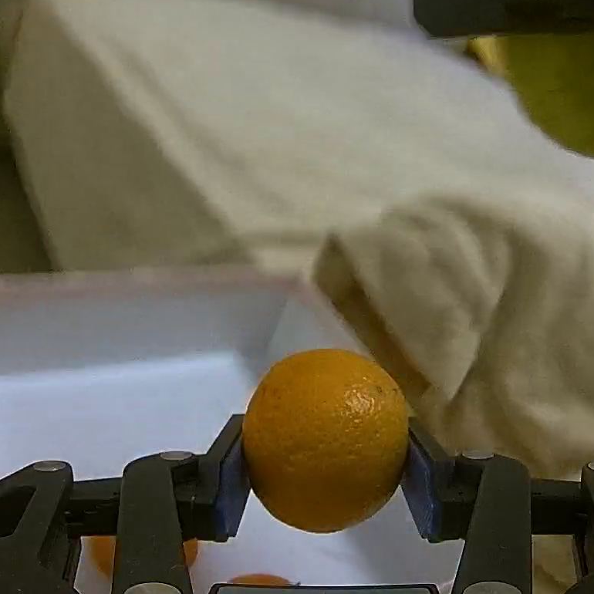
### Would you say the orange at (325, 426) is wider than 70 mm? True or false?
False.

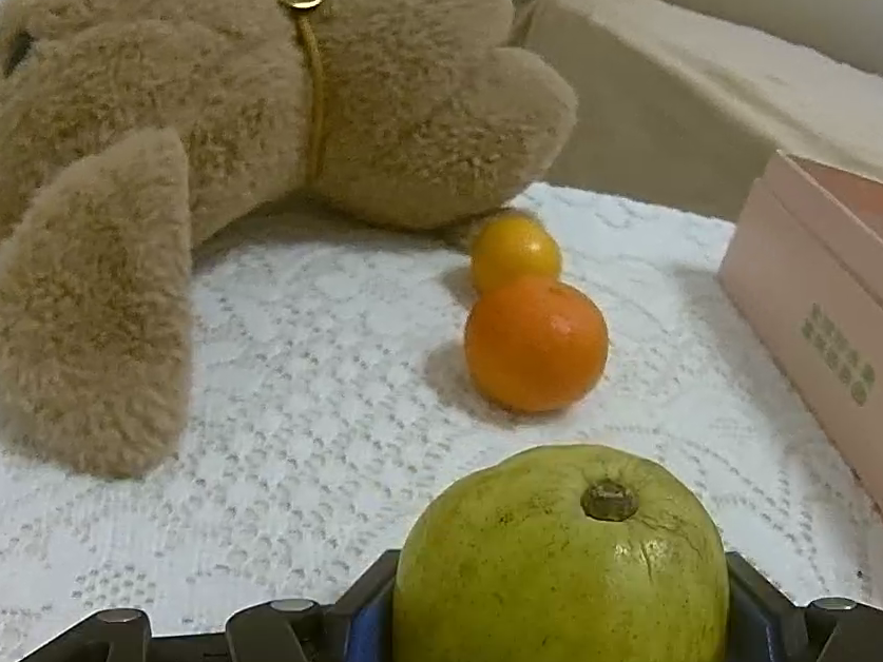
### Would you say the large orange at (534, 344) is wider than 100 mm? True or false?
False.

